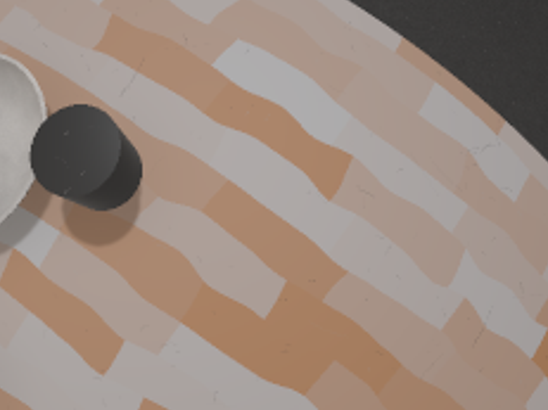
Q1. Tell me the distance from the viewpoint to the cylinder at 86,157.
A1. 0.221 metres

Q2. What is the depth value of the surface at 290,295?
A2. 0.280 metres

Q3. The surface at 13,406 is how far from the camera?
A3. 0.251 metres

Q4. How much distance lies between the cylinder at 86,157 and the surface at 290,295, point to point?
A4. 0.147 metres

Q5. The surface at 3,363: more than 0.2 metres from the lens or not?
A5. yes

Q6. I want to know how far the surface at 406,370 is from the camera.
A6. 0.281 metres

